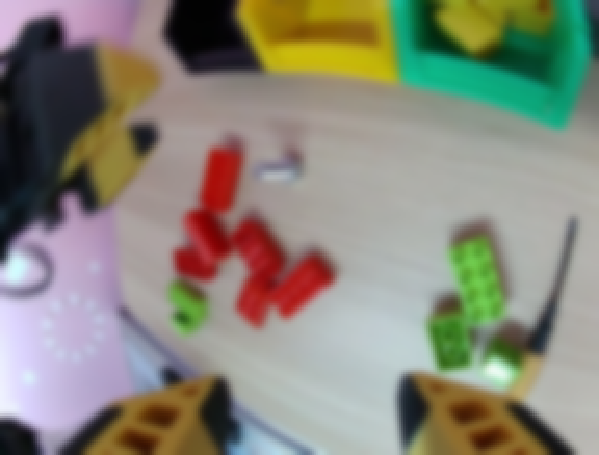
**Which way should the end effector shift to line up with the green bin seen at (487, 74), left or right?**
right

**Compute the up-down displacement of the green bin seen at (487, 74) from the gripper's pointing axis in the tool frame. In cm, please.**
10.4 centimetres up

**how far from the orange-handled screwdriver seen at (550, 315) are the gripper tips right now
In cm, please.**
20.1 centimetres

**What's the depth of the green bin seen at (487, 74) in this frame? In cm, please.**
15.0 centimetres

